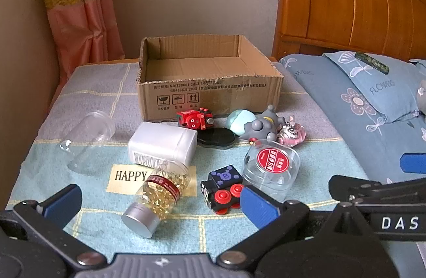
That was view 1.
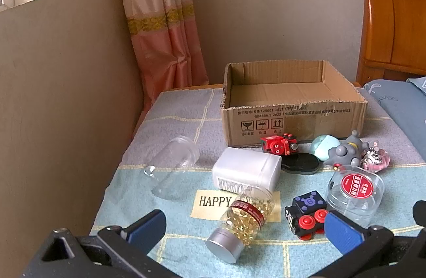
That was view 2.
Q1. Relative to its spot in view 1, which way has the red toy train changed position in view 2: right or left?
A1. right

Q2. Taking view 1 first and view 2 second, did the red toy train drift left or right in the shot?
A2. right

